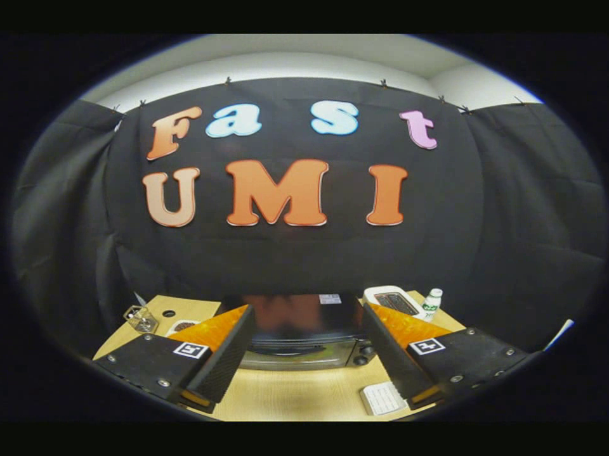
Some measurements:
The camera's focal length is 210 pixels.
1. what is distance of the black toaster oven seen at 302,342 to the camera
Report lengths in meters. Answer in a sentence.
Relative to the camera, the black toaster oven seen at 302,342 sits at a depth of 0.337 m.
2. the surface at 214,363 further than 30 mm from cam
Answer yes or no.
yes
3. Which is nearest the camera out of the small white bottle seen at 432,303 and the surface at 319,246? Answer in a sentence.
Measured from the camera, the closer of the small white bottle seen at 432,303 and the surface at 319,246 is the small white bottle seen at 432,303.
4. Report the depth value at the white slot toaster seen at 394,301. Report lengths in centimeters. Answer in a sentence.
The camera is separated from the white slot toaster seen at 394,301 by 54.1 cm.
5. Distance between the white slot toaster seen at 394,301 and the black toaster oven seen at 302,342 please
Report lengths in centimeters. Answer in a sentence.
The direct distance between the white slot toaster seen at 394,301 and the black toaster oven seen at 302,342 works out to 34.2 cm.
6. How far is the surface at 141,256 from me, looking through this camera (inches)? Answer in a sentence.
Looking through the camera, the surface at 141,256 is about 29.0 in away.
